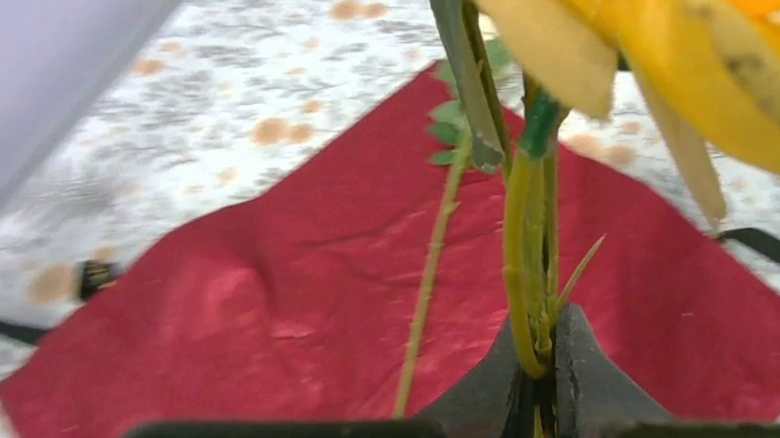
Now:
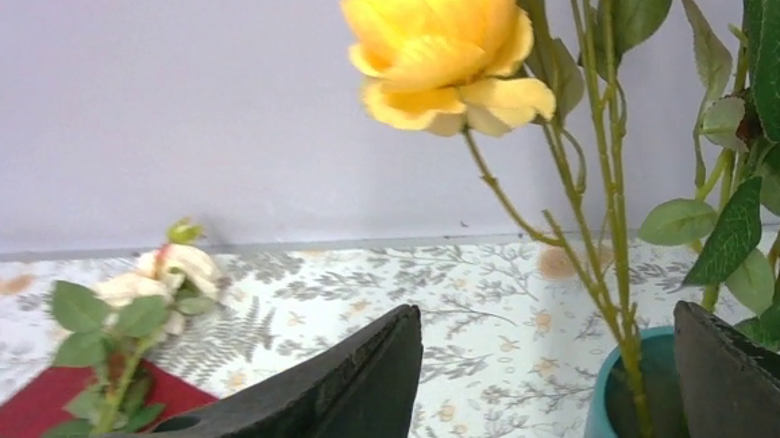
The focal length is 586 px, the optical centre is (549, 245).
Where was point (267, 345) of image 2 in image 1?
hidden
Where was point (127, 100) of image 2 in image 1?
out of view
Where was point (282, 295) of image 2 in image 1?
hidden
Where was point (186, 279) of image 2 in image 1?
hidden
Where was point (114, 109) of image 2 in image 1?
out of view
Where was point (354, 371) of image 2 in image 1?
on the gripper
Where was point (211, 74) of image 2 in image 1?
out of view
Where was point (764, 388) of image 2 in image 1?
on the gripper
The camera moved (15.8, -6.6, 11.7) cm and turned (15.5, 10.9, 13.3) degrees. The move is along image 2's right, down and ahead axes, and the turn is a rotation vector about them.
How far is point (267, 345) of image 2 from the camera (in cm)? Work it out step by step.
In image 1: hidden, so can't triangulate
Depth by eye ≈ 53.1 cm
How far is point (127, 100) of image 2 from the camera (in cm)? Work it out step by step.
In image 1: out of view, so can't triangulate
Depth by eye ≈ 49.9 cm
